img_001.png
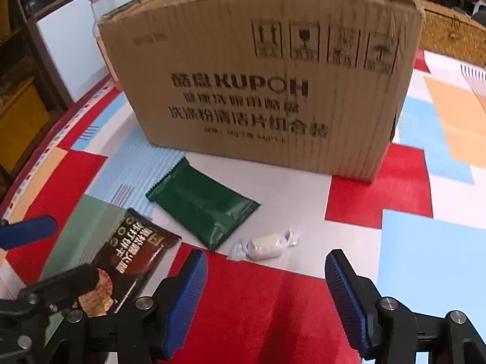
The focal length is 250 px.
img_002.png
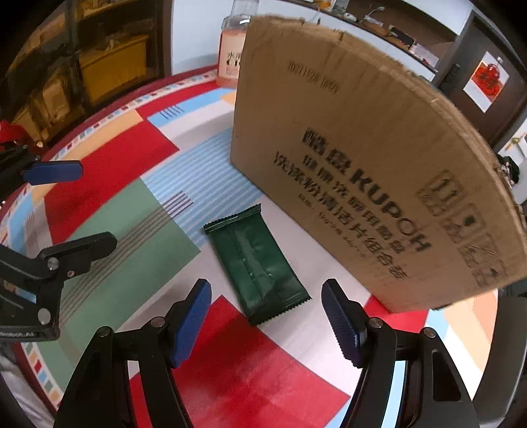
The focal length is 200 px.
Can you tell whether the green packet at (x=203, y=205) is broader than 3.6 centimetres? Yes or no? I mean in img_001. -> Yes
